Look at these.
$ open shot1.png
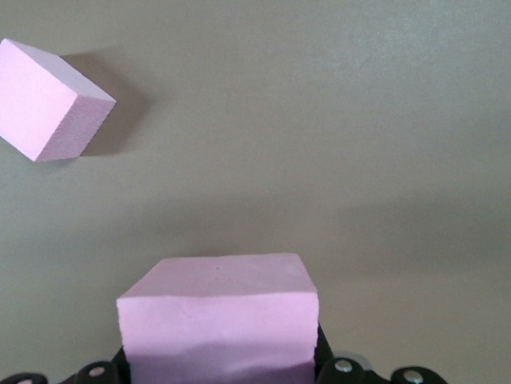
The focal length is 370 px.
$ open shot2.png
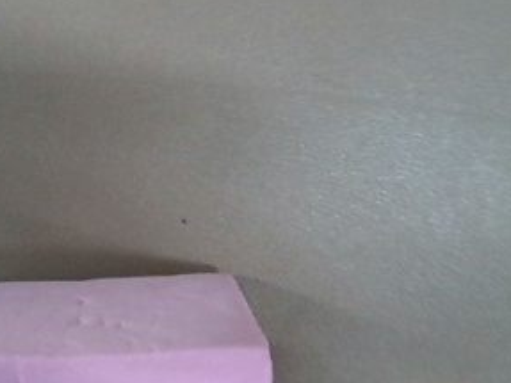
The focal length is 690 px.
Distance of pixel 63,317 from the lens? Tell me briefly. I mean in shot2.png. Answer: Close to 133 mm.
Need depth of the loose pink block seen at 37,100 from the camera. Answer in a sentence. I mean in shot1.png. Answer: It's 248 mm away.
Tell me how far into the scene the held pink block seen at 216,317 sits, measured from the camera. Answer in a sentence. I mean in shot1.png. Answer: That's 114 mm.
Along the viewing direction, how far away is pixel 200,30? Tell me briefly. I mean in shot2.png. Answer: Depth: 172 mm.
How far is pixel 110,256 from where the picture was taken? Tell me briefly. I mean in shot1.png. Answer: Approximately 329 mm.
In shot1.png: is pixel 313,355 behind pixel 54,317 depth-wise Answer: nope
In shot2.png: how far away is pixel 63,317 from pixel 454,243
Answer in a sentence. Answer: The distance is about 102 mm.
